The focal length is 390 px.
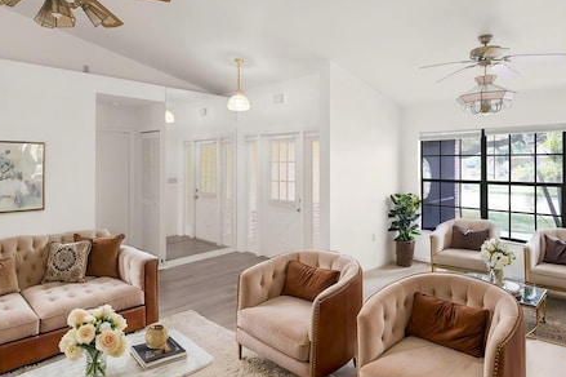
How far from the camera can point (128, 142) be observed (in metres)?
6.42

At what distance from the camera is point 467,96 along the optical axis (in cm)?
334

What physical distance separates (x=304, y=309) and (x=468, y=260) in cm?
283

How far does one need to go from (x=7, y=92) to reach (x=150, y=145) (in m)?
2.25

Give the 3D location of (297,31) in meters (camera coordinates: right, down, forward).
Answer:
(0.16, -1.74, 4.19)

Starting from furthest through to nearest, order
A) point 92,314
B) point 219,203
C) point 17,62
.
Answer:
point 219,203
point 17,62
point 92,314

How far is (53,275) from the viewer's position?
3794 millimetres

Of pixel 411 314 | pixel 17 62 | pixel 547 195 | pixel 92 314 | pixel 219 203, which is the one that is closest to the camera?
pixel 92 314

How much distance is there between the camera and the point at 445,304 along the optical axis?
2.61 metres

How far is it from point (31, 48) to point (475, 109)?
5.32 meters

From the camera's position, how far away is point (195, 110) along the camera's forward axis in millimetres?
7506

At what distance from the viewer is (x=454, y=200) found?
6.04m

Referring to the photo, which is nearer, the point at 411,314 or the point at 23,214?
the point at 411,314

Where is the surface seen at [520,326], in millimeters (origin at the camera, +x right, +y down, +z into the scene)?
(1282, 737, 2102)

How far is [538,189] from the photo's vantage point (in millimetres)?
5226

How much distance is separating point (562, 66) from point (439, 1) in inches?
79.0

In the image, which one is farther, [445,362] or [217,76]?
[217,76]

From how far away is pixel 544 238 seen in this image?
185 inches

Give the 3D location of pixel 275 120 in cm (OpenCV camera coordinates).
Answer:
(-12, -111, 623)

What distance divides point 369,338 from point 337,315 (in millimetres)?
419

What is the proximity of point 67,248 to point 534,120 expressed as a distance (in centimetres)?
577

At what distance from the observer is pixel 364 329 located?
238 centimetres

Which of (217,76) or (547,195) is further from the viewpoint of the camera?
(217,76)
